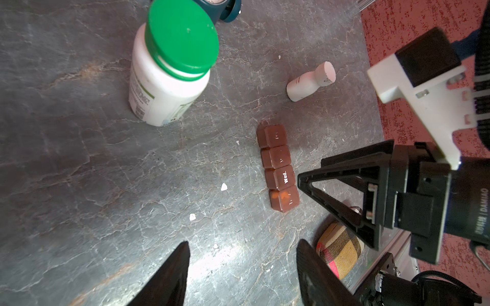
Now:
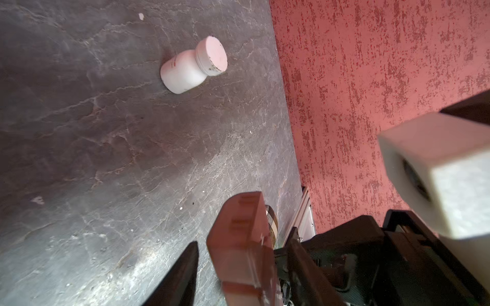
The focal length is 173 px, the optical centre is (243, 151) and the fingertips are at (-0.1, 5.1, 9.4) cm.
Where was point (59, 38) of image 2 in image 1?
[249, 71]
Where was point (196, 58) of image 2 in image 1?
[315, 75]
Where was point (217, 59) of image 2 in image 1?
[330, 74]
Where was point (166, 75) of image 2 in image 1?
[290, 89]
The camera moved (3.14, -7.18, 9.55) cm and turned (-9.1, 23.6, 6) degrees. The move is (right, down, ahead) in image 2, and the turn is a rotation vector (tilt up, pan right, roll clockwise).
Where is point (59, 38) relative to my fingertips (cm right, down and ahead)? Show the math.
Match in image 1: (249, 71)
Lens distortion: small
Without the rotation = (249, 71) rotated by (9.1, -23.6, -6) degrees = (159, 29)
Shift in x = 159 − 59 = 100 px
Pixels from centre = 159 − 243 = -84 px
Depth = (focal length × move right − pixels from centre × move ahead) / shift = (173 × 3.14 − (-84) × 9.55) / 100 = (543.22 − (-802.2)) / 100 = 1345.42 / 100 = 13.5 cm
Right of the camera ≈ -14.4 cm
Down from the camera ≈ -8.3 cm
Offset = (right, down, depth) − fingertips = (-14.4, -8.3, 13.5) − (-0.1, 5.1, 9.4) = (-14.3, -13.4, 4.1) cm
Between the fingers? no
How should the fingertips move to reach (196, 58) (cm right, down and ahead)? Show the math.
Match in image 1: (315, 75)
Lens distortion: small
Without the rotation = (315, 75) rotated by (9.1, -23.6, -6) degrees = (233, 43)
Shift in x = 233 − 196 = 37 px
Pixels from centre = 233 − 243 = -10 px
Depth = (focal length × move right − pixels from centre × move ahead) / shift = (173 × 3.14 − (-10) × 9.55) / 37 = (543.22 − (-95.5)) / 37 = 638.72 / 37 = 17.3 cm
Right of the camera ≈ -4.6 cm
Down from the camera ≈ -8.8 cm
Offset = (right, down, depth) − fingertips = (-4.6, -8.8, 17.3) − (-0.1, 5.1, 9.4) = (-4.5, -13.9, 7.9) cm
Between the fingers? no
